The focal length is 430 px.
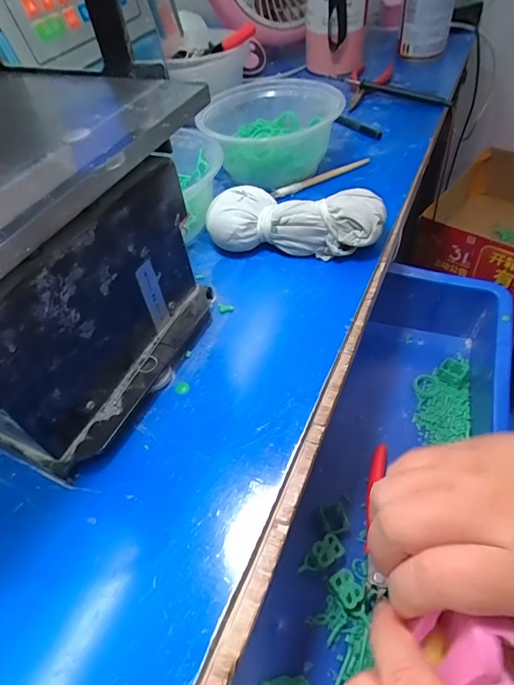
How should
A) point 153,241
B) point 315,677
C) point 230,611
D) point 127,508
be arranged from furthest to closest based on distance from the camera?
1. point 315,677
2. point 153,241
3. point 127,508
4. point 230,611

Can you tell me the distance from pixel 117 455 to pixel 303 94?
1.255 feet

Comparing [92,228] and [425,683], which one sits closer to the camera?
[425,683]

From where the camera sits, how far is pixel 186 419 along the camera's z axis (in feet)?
0.85

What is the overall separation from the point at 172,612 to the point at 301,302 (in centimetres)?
20.6

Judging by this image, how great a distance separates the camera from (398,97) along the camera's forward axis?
502 millimetres

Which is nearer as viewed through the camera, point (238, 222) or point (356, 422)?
point (238, 222)

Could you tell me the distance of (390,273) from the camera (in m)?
0.41

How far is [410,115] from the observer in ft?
1.58

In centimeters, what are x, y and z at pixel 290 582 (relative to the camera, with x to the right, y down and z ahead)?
(2.5, 17.8, 31.8)

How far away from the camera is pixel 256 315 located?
1.011 ft

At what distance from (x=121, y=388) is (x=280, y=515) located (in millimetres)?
119

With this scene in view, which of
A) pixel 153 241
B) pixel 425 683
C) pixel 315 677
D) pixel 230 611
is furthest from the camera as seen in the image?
pixel 315 677

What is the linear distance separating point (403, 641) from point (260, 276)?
247 mm

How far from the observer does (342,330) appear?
0.29 metres

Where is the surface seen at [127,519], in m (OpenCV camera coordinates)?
(-0.068, 0.092, 0.224)

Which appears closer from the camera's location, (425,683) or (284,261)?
(425,683)

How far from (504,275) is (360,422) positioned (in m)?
0.40

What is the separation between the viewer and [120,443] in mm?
254

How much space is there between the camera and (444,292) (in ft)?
1.35

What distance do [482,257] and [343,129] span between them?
0.31m

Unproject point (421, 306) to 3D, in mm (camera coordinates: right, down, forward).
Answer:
(167, -37, 434)

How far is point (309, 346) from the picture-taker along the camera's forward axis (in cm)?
28.7
